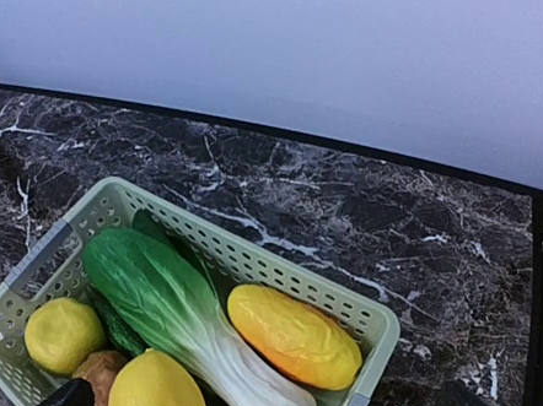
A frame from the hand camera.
further back: the white stem at (264, 400) or point (156, 91): point (156, 91)
camera-to-point (221, 20) distance: 46.0 centimetres
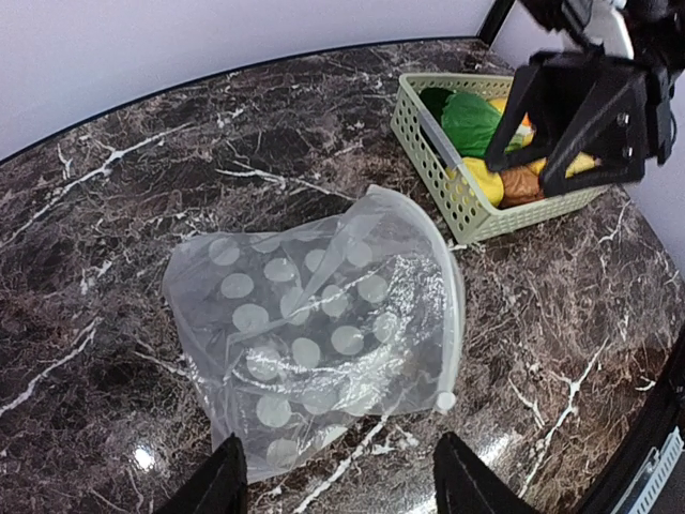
further back: the bag at (321, 332) or the light green slotted basket at (458, 209): the light green slotted basket
camera-to-point (590, 365) distance: 35.8 centimetres
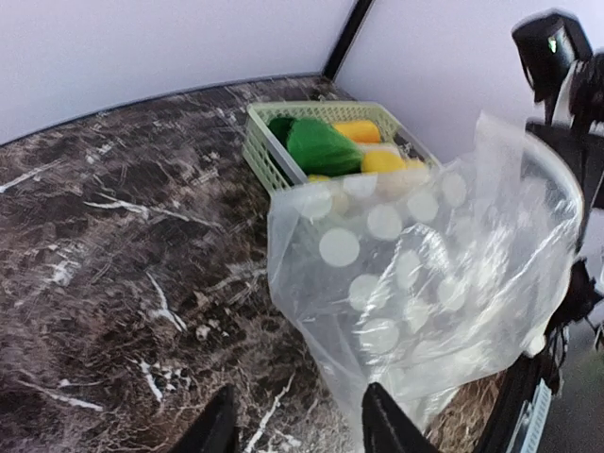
further back: point (69, 82) or point (33, 226): point (69, 82)
camera-to-point (39, 357) distance: 21.3 centimetres
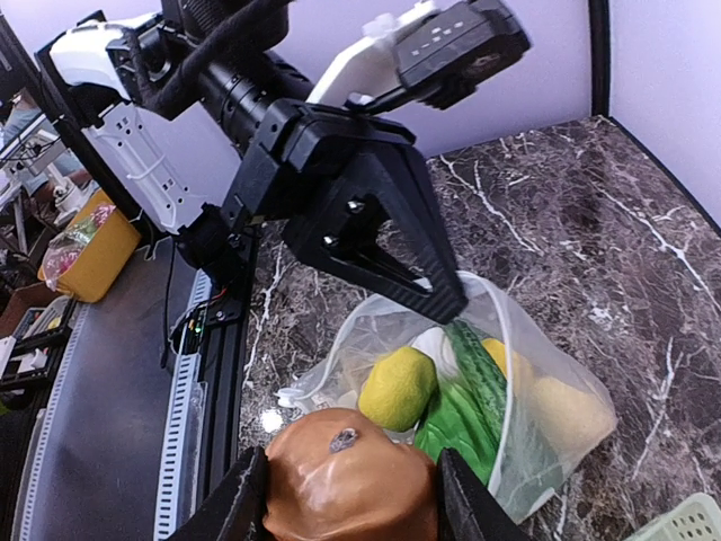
further back: point (278, 339) or point (89, 289): point (89, 289)
camera-to-point (409, 365) distance: 30.4 centimetres
